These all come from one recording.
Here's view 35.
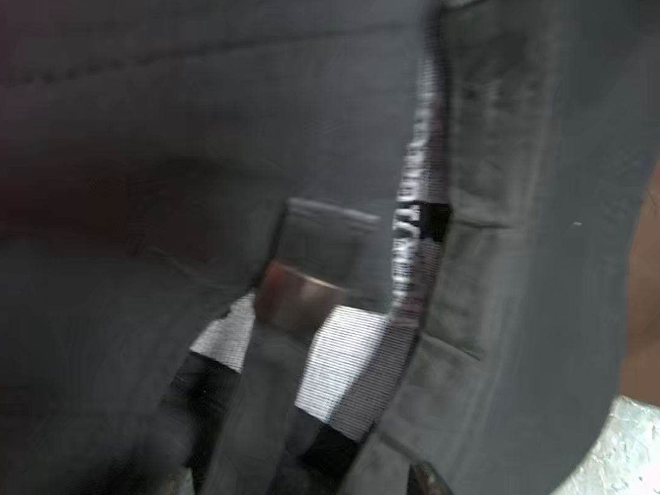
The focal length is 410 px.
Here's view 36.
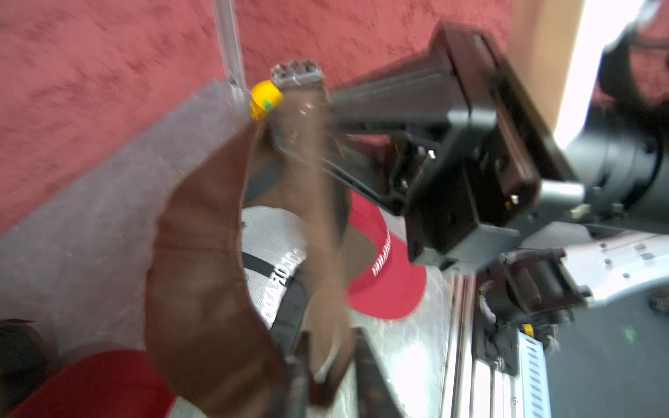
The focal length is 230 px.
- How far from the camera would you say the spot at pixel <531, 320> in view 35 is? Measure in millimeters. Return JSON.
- {"answer_mm": 136}
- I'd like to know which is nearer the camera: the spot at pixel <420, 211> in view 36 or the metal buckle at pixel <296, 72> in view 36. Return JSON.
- {"answer": "metal buckle at pixel <296, 72> in view 36"}
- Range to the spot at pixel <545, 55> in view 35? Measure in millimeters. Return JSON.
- {"answer_mm": 100}
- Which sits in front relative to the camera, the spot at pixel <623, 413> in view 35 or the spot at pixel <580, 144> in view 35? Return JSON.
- {"answer": "spot at pixel <580, 144> in view 35"}
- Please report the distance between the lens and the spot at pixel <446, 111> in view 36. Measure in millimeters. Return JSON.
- {"answer_mm": 86}
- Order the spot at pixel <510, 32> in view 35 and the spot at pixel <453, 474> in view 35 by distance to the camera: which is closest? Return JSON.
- {"answer": "spot at pixel <510, 32> in view 35"}
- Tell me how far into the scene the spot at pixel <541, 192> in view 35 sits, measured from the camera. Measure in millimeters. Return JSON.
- {"answer_mm": 123}
